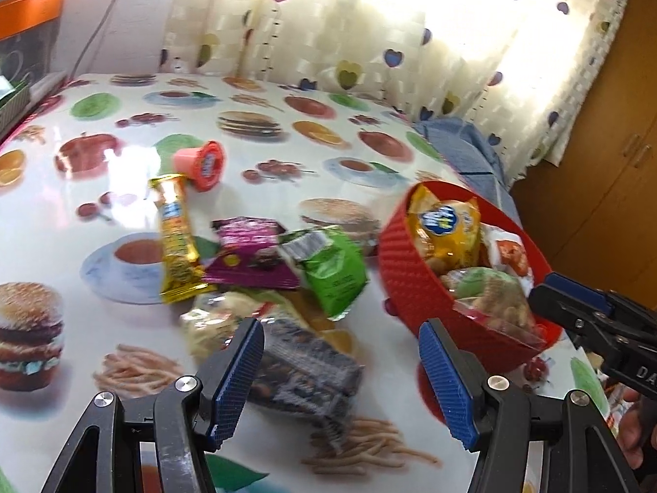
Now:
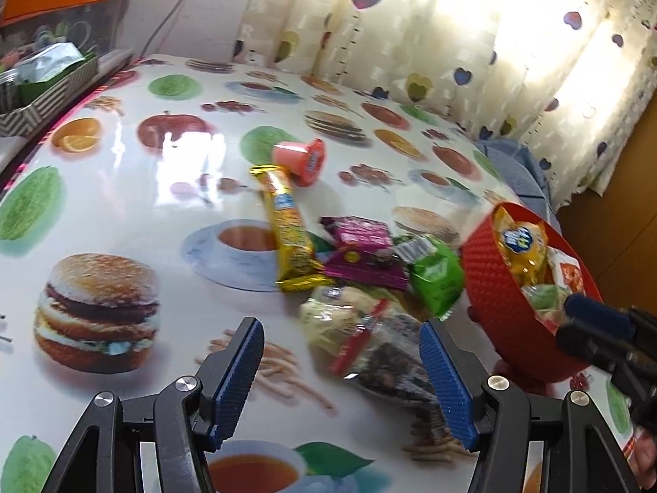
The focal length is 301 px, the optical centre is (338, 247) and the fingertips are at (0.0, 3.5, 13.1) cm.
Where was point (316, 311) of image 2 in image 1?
[194, 320]
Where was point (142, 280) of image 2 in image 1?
[50, 303]
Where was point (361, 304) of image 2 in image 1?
[241, 310]
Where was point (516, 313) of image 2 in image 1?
[434, 303]
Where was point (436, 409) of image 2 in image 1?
[327, 420]
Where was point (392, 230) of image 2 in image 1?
[293, 226]
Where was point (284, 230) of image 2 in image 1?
[168, 240]
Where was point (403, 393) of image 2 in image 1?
[281, 404]
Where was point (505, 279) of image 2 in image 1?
[417, 266]
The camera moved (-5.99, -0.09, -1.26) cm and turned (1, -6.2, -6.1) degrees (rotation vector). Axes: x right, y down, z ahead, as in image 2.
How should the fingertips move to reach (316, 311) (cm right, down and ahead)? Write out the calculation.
In image 1: (194, 320)
Lens distortion: too large to triangulate
Estimated depth: about 18.5 cm
Right of the camera = (x - centre x) * depth / focal length = (316 - 338) * 18.5 / 301 = -1.4 cm
Down from the camera = (y - centre y) * depth / focal length = (311 - 247) * 18.5 / 301 = 3.9 cm
Offset = (right, down, depth) - fingertips = (-1.4, 3.9, 18.5) - (0.0, 3.5, 13.1) = (-1.4, 0.4, 5.4) cm
If I closed now, would that point be between the fingertips? no
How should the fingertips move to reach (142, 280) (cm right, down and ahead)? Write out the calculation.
In image 1: (50, 303)
Lens distortion: too large to triangulate
Estimated depth: about 16.7 cm
Right of the camera: about -12.9 cm
Down from the camera: about 2.2 cm
Offset = (right, down, depth) - fingertips = (-12.9, 2.2, 16.7) - (0.0, 3.5, 13.1) = (-12.9, -1.3, 3.6) cm
If I closed now, would that point be between the fingertips? no
